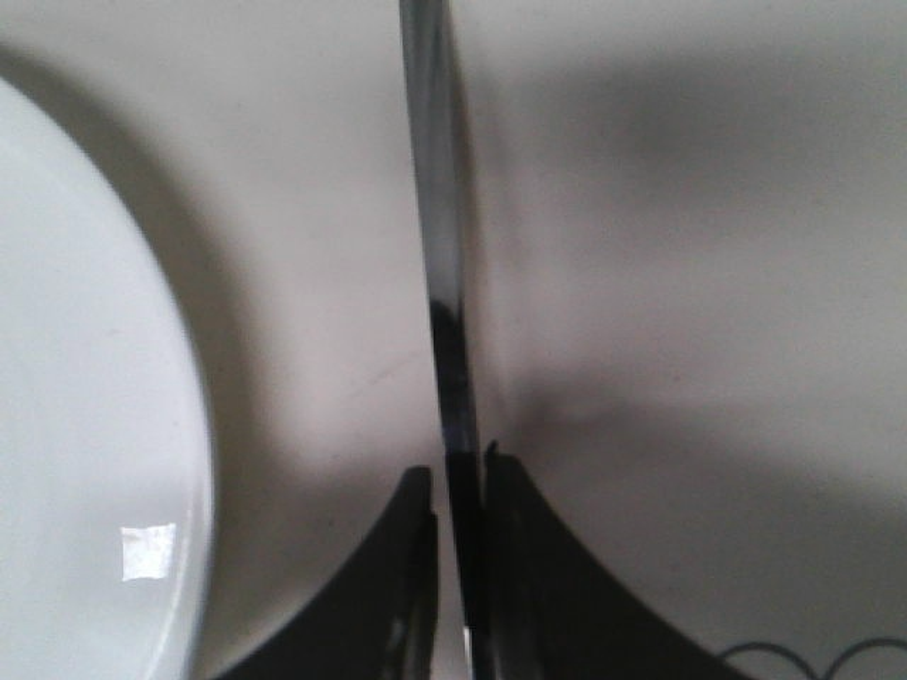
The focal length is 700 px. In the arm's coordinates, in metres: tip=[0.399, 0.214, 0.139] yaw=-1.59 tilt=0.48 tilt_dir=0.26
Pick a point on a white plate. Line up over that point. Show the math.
White plate: at (105, 449)
Spot straight below the gripper: (474, 504)
Offset right in the picture ≈ -0.072 m
Offset up in the picture ≈ 0.011 m
Picture right, in the arm's axes = (cos(yaw), sin(yaw)) = (cos(-1.59), sin(-1.59)) = (-0.019, -1.000)
Picture up, in the arm's axes = (-sin(yaw), cos(yaw)) = (1.000, -0.019)
Move = offset right * picture right + offset up * picture up = -0.072 * (-0.019, -1.000) + 0.011 * (1.000, -0.019) = (0.012, 0.072) m
New position = tip + move = (0.399, 0.214) + (0.012, 0.072) = (0.411, 0.286) m
Length of the move = sqrt(0.012^2 + 0.072^2) = 0.073 m
Lined up already (within 0.02 m)? 0.073 >= 0.02, so no
